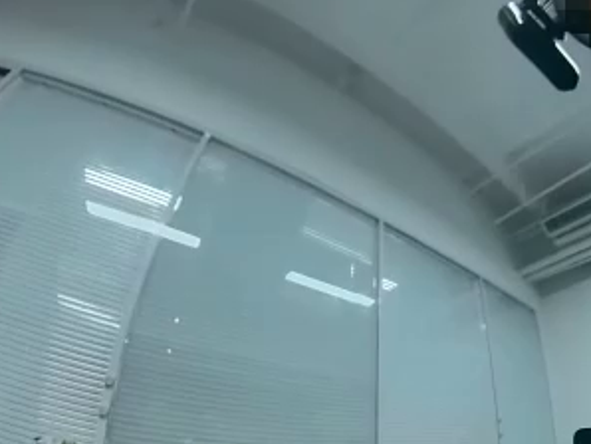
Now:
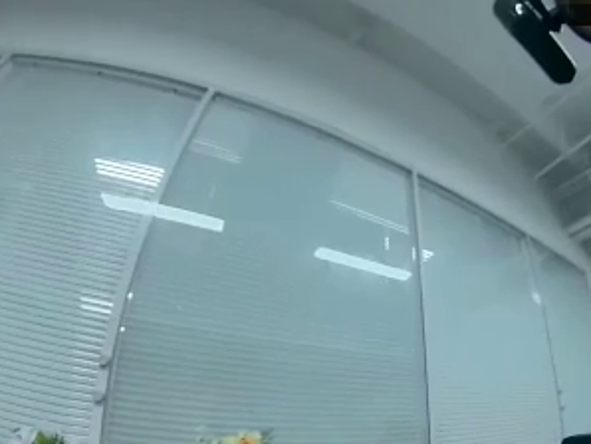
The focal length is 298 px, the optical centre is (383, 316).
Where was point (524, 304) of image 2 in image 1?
[473, 338]
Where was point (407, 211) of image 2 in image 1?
[372, 249]
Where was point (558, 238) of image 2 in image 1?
[510, 280]
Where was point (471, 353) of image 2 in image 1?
[417, 385]
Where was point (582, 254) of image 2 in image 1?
[532, 294]
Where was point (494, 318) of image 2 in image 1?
[442, 353]
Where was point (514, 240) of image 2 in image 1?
[467, 283]
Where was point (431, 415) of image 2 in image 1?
[379, 436]
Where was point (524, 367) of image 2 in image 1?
[466, 397]
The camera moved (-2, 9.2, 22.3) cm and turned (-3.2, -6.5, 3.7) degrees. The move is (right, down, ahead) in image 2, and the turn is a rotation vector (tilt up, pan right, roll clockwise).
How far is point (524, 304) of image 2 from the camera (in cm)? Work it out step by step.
Match in image 1: (473, 338)
Lens distortion: too large to triangulate
Depth ~ 178.5 cm
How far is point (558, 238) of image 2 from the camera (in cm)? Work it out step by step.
Match in image 1: (510, 280)
Lens distortion: too large to triangulate
Depth ~ 241.4 cm
